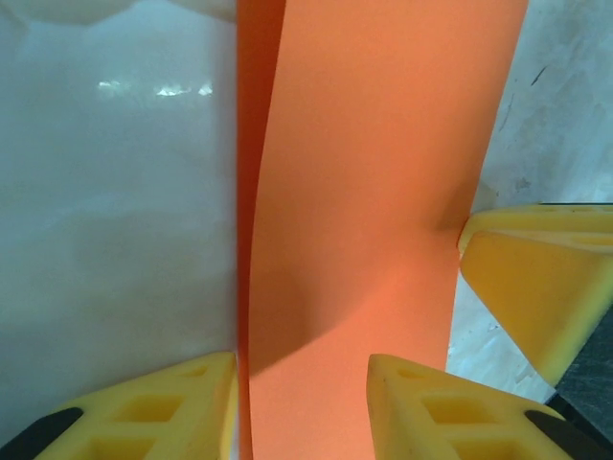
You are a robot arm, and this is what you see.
A string stretched from the spot at (117, 157) to the spot at (346, 231) would measure 6 centimetres.
The depth of the spot at (95, 252) is 7 centimetres.
Looking through the camera, the spot at (376, 406) is about 8 centimetres away.
The camera sees the spot at (578, 186) at a depth of 20 centimetres.
The spot at (117, 157) has a depth from the camera of 6 centimetres.
The spot at (259, 98) sits 7 centimetres from the camera.
The estimated depth of the spot at (346, 231) from the camera is 10 centimetres.
The spot at (61, 298) sits 6 centimetres from the camera.
